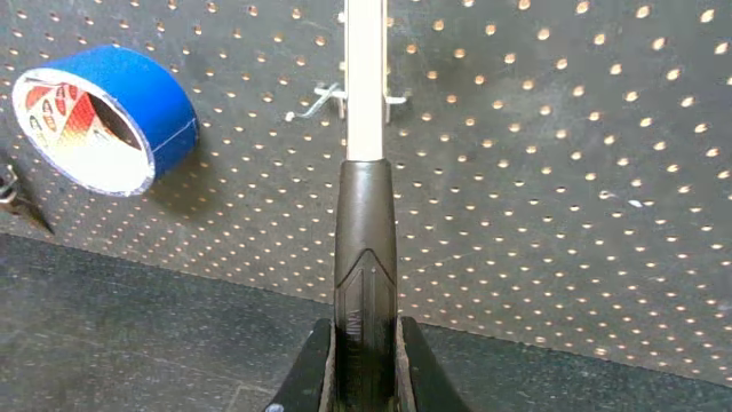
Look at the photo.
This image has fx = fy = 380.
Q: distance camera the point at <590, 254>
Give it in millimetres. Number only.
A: 267
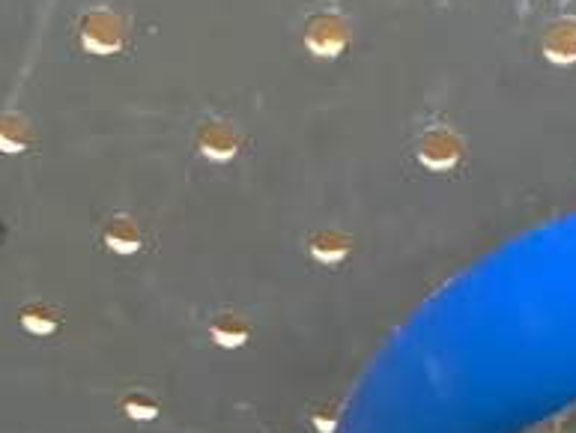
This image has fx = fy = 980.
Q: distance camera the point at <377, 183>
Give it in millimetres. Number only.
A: 123
